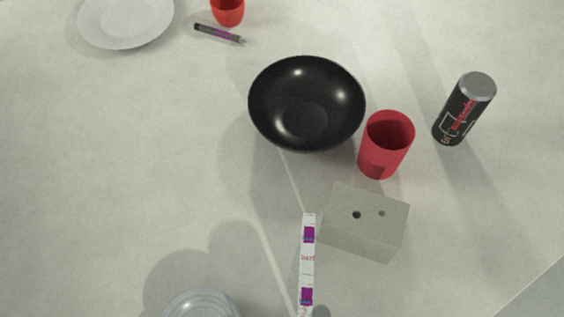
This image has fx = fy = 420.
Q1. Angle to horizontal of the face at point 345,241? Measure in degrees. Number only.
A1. 90

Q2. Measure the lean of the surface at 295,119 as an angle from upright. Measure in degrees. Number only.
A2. 90

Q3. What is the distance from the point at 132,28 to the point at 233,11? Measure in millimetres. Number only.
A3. 205

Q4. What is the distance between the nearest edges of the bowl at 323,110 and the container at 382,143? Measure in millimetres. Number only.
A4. 12

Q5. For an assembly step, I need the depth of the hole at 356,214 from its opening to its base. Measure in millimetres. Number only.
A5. 20

